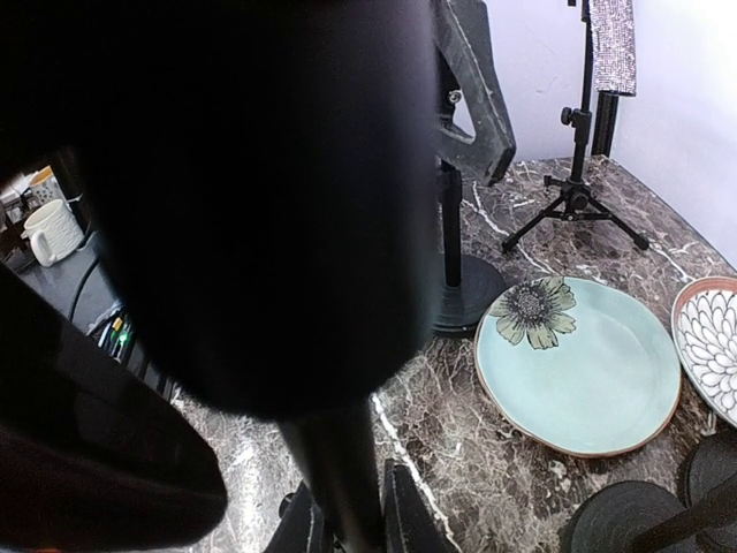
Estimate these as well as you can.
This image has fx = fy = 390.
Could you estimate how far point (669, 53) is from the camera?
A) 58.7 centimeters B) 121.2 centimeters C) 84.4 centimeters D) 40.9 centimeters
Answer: D
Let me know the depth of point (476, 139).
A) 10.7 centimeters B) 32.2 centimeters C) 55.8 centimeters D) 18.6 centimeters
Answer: A
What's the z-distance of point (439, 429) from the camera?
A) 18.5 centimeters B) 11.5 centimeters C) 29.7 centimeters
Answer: C
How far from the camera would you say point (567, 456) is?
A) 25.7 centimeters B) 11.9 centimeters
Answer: A
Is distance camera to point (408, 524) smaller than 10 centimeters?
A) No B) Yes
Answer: B
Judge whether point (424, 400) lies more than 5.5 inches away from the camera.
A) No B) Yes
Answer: B
